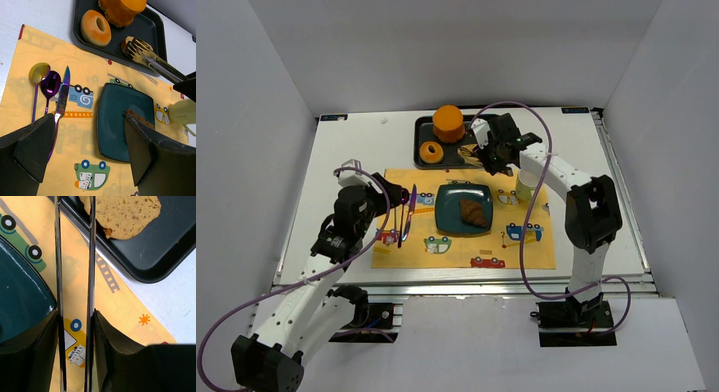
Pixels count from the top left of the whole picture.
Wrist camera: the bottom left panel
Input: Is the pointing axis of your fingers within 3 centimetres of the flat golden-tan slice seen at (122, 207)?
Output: No
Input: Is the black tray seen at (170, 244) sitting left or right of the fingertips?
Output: Right
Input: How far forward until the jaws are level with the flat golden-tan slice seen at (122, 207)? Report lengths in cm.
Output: About 12.8 centimetres
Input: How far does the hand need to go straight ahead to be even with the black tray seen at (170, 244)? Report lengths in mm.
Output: About 132 millimetres
